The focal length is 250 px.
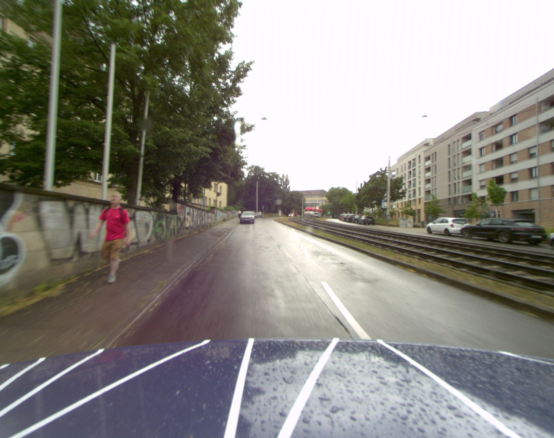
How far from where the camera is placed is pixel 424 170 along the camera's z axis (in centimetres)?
6909

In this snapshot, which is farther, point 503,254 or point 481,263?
point 503,254

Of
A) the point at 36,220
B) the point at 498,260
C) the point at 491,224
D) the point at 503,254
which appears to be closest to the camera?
the point at 36,220

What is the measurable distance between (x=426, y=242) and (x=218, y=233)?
1308 cm

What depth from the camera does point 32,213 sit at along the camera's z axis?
3.63 metres

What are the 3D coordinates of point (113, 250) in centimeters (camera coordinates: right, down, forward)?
(-352, 67, 503)

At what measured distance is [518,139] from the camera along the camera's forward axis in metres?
40.5

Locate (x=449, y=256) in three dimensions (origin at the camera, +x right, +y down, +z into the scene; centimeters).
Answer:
(645, 139, 1031)

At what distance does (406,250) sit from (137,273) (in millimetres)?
11389

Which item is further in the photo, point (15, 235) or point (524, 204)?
point (524, 204)

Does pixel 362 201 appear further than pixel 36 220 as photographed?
Yes

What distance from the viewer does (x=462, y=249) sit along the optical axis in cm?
1191

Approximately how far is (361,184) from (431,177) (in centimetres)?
2124

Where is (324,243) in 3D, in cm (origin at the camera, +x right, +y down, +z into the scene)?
(243, 129, 1376)

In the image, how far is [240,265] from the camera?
764 centimetres

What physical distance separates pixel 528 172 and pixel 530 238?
3136cm

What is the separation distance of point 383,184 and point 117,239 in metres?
42.0

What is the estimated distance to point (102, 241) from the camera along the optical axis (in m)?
4.61

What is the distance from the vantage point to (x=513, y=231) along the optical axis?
16674mm

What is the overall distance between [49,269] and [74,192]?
21.0 metres

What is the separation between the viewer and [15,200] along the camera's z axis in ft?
10.9

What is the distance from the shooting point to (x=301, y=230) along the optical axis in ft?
71.8

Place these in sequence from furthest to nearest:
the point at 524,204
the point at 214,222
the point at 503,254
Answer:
the point at 524,204, the point at 214,222, the point at 503,254
